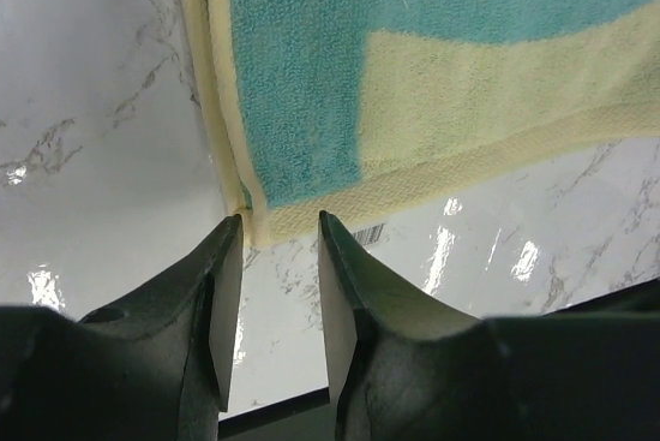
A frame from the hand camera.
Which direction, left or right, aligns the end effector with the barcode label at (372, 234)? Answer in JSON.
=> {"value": "right"}
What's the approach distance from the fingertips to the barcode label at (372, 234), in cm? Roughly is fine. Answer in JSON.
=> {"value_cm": 3}
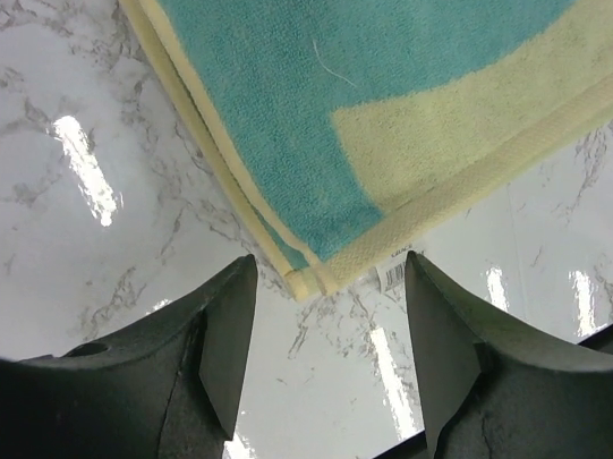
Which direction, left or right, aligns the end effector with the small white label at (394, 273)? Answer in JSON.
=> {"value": "right"}
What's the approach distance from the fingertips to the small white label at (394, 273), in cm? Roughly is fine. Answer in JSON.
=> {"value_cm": 4}
